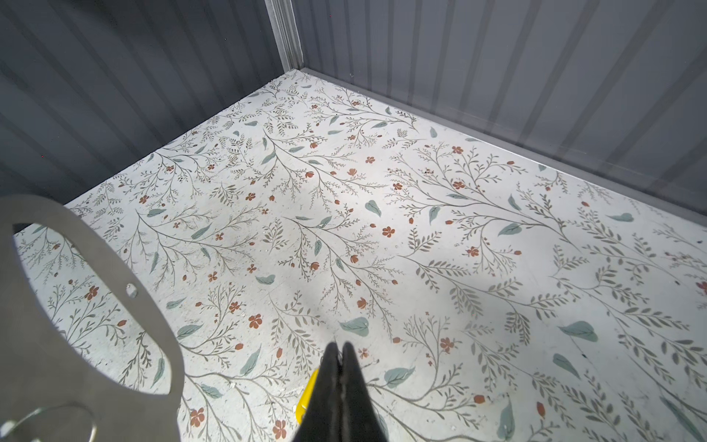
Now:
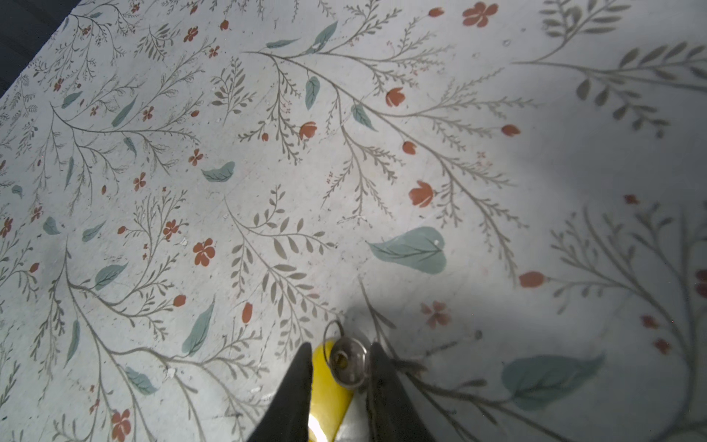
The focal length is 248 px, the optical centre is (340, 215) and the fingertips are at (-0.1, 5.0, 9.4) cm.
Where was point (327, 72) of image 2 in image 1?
[325, 239]
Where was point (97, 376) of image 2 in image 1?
[179, 391]
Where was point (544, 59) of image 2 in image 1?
[407, 256]
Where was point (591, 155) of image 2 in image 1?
[418, 296]
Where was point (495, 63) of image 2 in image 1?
[392, 253]
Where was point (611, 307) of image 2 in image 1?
[418, 350]
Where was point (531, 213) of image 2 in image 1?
[398, 315]
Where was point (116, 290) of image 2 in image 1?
[194, 340]
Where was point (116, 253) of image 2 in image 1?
[194, 318]
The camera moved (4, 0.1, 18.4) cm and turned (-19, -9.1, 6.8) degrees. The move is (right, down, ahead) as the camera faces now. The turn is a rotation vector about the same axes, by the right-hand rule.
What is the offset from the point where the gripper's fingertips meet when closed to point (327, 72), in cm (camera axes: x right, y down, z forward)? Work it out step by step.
Same point in image 1: (325, 239)
Lens distortion: small, but non-square pixels can throw off triangulation
Depth ≈ 15.9 cm
Right of the camera ≈ -0.8 cm
Down from the camera ≈ -8.6 cm
From the fingertips = (right, down, depth) − fingertips = (-0.8, -8.6, 15.9) − (-0.1, 5.0, 9.4) = (-0.7, -13.6, 6.5) cm
Between the fingers? no
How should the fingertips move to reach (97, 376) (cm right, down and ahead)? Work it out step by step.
Same point in image 1: (179, 391)
Lens distortion: small
Without the rotation = (179, 391) rotated by (19, 9.1, -6.8) degrees = (262, 292)
Parallax in x = 262 − 97 = 165 px
Pixels from centre = 262 − 340 = -78 px
Depth = (focal length × move right − pixels from centre × move ahead) / parallax = (248 × 4 − (-78) × 18.4) / 165 = (992 − (-1435.2)) / 165 = 2427.2 / 165 = 14.7 cm
Right of the camera ≈ -14.4 cm
Down from the camera ≈ 9.0 cm
From the fingertips = (right, down, depth) − fingertips = (-14.4, 9.0, 14.7) − (-0.1, 5.0, 9.4) = (-14.3, 4.0, 5.3) cm
Between the fingers? no
